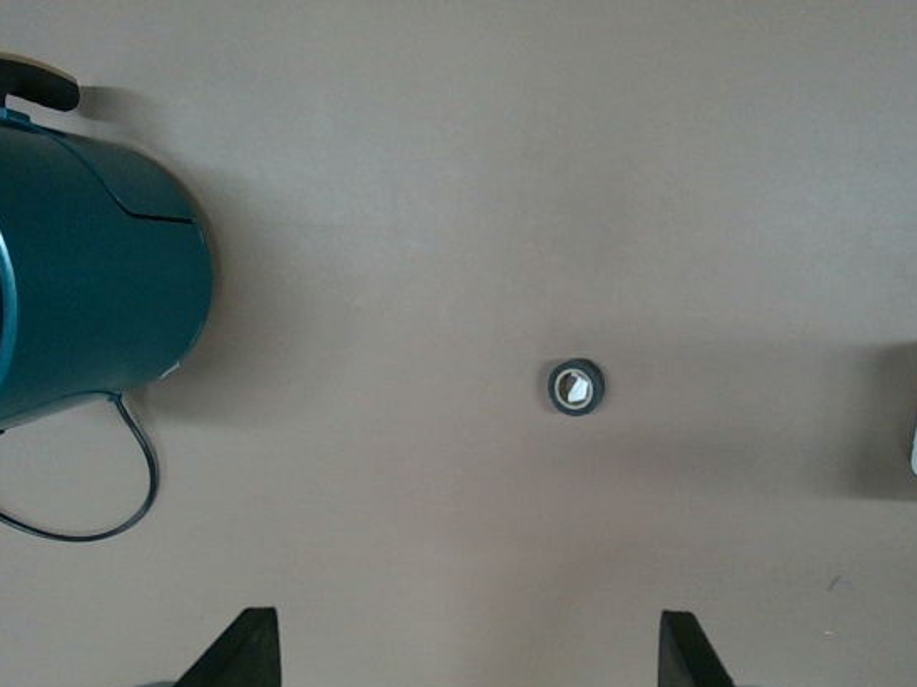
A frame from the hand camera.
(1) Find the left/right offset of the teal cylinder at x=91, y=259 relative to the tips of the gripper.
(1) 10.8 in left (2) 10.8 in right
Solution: (1) 10.8 in left
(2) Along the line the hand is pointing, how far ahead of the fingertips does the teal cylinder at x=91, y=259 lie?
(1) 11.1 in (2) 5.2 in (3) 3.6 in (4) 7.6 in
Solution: (1) 11.1 in
